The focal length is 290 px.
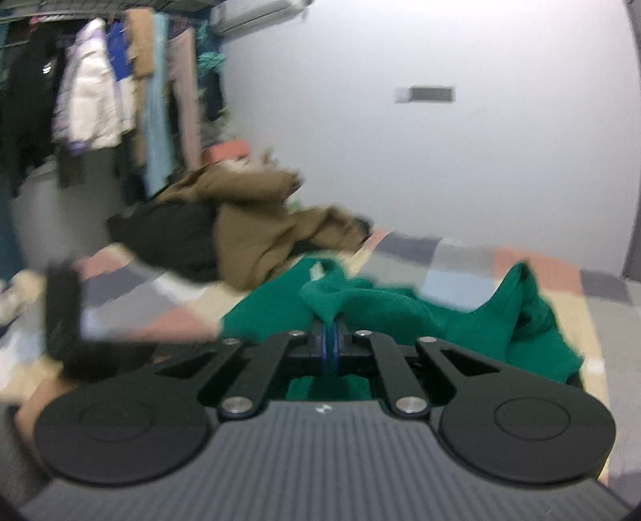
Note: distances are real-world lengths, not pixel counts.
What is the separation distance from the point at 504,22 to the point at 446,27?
0.372 m

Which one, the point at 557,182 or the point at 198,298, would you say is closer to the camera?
the point at 198,298

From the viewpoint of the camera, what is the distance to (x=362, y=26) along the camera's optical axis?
60.99 inches

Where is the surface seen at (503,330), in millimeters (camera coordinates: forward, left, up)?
(332, -237, -109)

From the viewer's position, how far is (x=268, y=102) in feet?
6.787

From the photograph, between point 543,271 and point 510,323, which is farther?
point 543,271

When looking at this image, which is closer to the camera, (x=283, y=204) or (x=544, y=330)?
(x=544, y=330)

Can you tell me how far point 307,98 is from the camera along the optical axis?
1915 millimetres

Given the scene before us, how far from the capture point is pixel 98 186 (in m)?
1.567

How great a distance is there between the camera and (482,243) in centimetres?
164.5

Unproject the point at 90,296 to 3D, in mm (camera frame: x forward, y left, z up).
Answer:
(563, 577, -122)

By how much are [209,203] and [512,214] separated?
1.602 m

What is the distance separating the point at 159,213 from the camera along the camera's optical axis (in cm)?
74.3

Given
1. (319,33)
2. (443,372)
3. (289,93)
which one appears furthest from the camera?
(289,93)

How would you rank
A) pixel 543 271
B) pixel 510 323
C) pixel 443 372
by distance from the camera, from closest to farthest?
pixel 443 372
pixel 510 323
pixel 543 271

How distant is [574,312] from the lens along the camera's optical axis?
1.460ft

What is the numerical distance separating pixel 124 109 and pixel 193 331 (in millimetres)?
1305

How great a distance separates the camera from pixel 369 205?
6.410ft

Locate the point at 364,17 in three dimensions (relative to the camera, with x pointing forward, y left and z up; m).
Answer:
(1.515, -0.265, 1.505)

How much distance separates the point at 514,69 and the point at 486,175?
677 millimetres

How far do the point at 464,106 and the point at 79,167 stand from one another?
2385mm

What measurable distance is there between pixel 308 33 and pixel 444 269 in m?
1.943

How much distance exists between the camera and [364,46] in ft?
5.244
